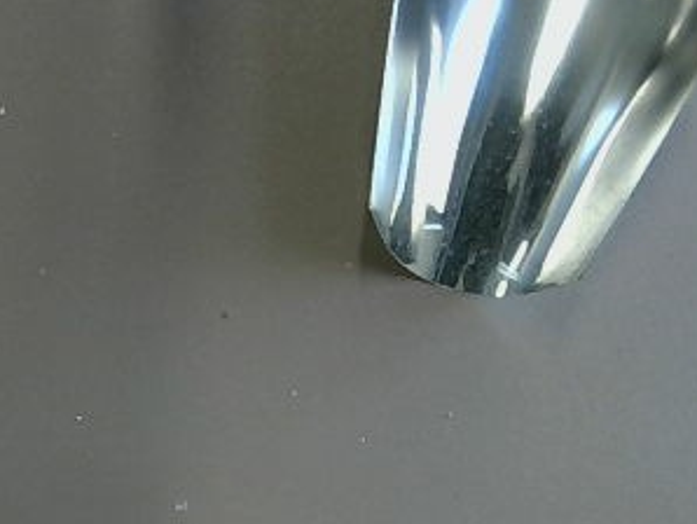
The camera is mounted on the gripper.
i need the depth for the point at 33,183
I need it in cm.
34.5 cm

How far does the camera sit from the point at 602,272, in cm?
35.9 cm

Find the depth of the point at 232,143. I need it in cm.
35.3 cm

How far away from the viewer does the point at 92,354 sit, in cm?
34.2 cm

The point at 1,476 is how far from the camera, in cm?
33.5 cm

Tell me the distance from the viewpoint to the point at 164,331. I need it in cm.
34.5 cm

What's the spatial distance between the point at 602,272 and the point at 33,183, in cm?
18.6 cm

